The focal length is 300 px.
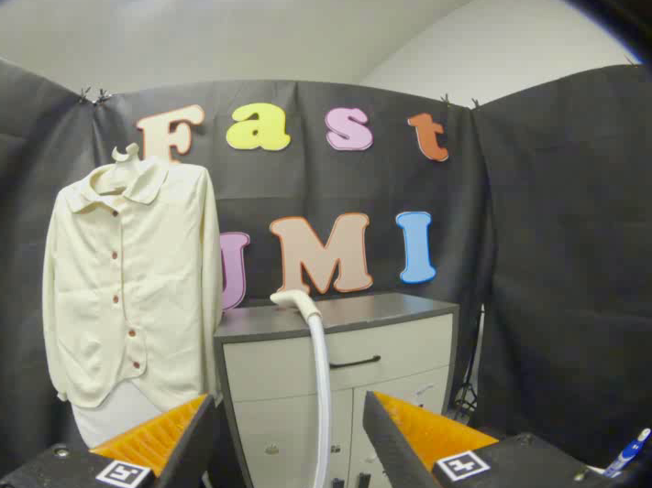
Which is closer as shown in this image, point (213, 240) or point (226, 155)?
point (213, 240)

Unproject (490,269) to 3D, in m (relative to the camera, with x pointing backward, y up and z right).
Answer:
(-1.206, -0.109, 0.742)

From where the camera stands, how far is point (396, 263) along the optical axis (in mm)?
1103

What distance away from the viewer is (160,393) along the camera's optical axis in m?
0.447

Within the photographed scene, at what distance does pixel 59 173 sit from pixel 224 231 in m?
0.654

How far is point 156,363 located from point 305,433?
35.9 cm

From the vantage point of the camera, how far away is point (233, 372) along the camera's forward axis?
1.604ft

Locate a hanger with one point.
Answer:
[124, 156]

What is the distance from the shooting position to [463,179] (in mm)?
1202

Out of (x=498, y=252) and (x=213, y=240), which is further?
(x=498, y=252)

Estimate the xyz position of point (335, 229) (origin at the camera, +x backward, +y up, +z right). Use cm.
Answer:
(-104.1, 5.9, 3.3)

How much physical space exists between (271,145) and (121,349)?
883 millimetres

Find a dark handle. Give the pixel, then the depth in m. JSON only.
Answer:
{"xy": [362, 362], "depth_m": 0.548}

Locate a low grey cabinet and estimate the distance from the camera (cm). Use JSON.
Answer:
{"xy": [341, 395], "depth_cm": 54.6}

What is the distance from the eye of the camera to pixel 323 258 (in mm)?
1021

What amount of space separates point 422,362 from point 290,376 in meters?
0.300

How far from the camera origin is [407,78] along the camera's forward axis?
69.50 inches

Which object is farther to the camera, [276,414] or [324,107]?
[324,107]

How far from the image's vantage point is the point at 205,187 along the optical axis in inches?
23.59

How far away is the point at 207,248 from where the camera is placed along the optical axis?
0.572 meters

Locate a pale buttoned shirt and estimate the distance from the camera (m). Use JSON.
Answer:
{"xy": [133, 288], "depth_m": 0.497}
